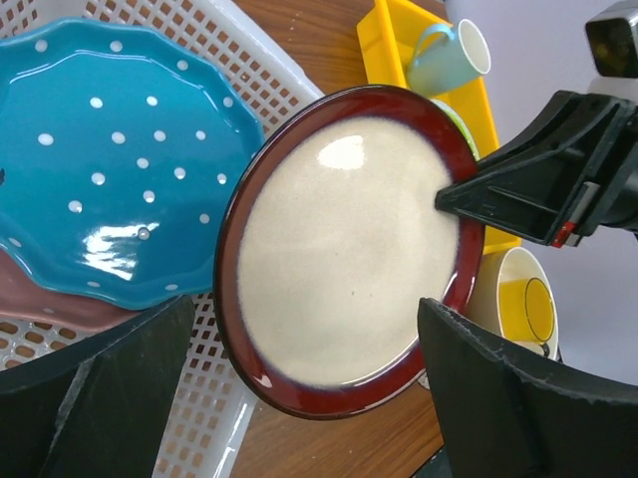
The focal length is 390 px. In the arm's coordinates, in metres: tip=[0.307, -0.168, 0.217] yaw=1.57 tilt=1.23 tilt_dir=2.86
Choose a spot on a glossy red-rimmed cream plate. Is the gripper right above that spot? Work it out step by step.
Glossy red-rimmed cream plate: pixel (384, 102)
Spot straight below the gripper: (237, 318)
Error right in the image ≈ 0.056 m
Error up in the image ≈ 0.119 m
Image right, in the arm's axes = (cos(yaw), sin(yaw)) = (cos(1.57), sin(1.57)) = (0.001, 1.000)
Image up, in the arm's axes = (-sin(yaw), cos(yaw)) = (-1.000, 0.001)
Move = error right × image right + error up × image up = 0.056 × (0.001, 1.000) + 0.119 × (-1.000, 0.001) = (-0.119, 0.056) m
New position = tip + move = (0.307, -0.168) + (-0.119, 0.056) = (0.188, -0.112) m
Length of the move = √((-0.119)² + 0.056²) = 0.132 m
Lined up (within 0.02 m)? 0.132 ≥ 0.02, so no
